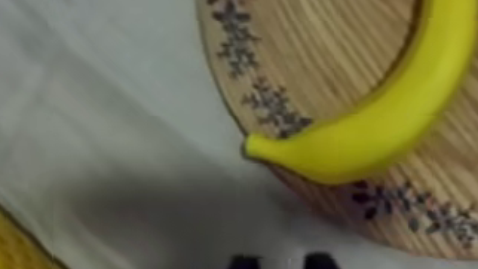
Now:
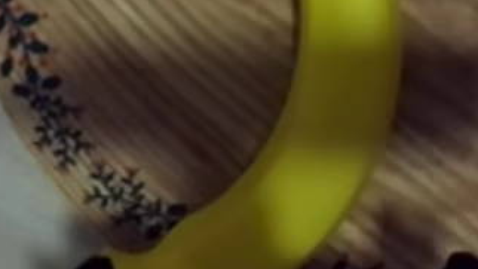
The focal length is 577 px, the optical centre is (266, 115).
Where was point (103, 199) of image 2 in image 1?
[255, 103]
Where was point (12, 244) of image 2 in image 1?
[161, 131]
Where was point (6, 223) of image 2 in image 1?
[163, 114]
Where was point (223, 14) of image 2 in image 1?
[369, 4]
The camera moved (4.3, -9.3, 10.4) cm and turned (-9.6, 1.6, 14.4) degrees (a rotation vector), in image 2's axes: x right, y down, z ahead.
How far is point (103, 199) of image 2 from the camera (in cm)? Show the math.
Match in image 1: (255, 103)
Lens distortion: too large to triangulate
Depth: about 23.1 cm
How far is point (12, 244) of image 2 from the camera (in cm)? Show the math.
Match in image 1: (161, 131)
Lens distortion: too large to triangulate
Depth: about 25.0 cm
